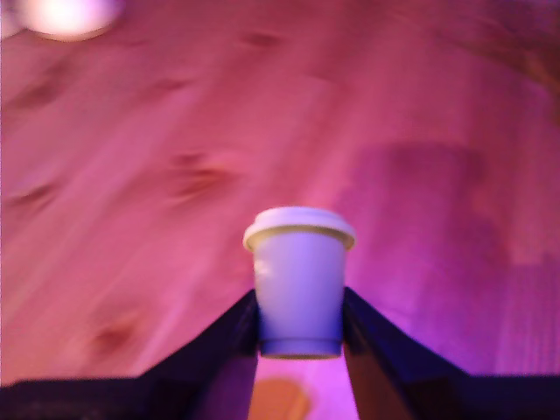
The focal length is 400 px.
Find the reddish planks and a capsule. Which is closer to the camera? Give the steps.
Reddish planks: pixel (131, 150), depth ≈ 34.8 cm
Capsule: pixel (300, 281), depth ≈ 11.5 cm
Depths: 11.5 < 34.8
Closer: capsule
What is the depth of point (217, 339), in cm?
9.7
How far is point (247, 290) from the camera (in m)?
0.26
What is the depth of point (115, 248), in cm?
28.7
